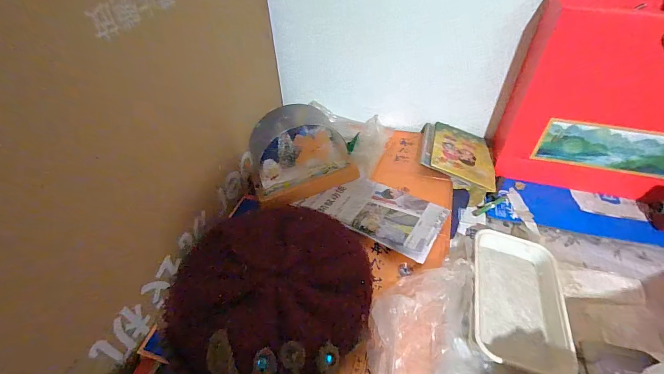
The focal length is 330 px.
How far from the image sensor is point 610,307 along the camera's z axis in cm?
40.8

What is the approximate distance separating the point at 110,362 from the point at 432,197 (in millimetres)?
455

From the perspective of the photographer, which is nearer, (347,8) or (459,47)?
(347,8)

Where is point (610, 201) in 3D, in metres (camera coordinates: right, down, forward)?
(0.454, 0.023, 0.544)

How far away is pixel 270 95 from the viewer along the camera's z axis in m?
0.60

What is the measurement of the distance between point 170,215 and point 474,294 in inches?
14.71

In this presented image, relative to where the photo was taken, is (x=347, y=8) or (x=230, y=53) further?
(x=347, y=8)

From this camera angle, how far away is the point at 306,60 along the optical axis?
0.66m

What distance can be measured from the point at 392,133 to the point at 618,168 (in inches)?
14.09

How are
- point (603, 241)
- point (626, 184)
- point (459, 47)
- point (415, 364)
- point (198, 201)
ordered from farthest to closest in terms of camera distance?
1. point (459, 47)
2. point (626, 184)
3. point (603, 241)
4. point (198, 201)
5. point (415, 364)

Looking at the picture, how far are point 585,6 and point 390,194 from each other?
0.36 m

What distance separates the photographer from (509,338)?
380 millimetres

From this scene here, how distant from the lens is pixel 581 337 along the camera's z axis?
0.39 m

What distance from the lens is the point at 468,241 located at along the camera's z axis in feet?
1.47

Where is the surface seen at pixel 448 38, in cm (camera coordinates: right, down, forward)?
(25.9, -32.9, 74.1)

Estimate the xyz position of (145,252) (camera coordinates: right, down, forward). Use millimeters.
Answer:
(-211, 74, 377)

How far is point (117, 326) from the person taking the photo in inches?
13.72

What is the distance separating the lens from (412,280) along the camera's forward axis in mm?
409

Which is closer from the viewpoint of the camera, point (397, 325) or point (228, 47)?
point (397, 325)

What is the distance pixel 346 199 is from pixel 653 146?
44.1 centimetres

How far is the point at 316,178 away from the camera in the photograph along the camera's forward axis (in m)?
0.52

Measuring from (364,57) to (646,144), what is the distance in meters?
0.48

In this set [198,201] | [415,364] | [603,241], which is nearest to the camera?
[415,364]
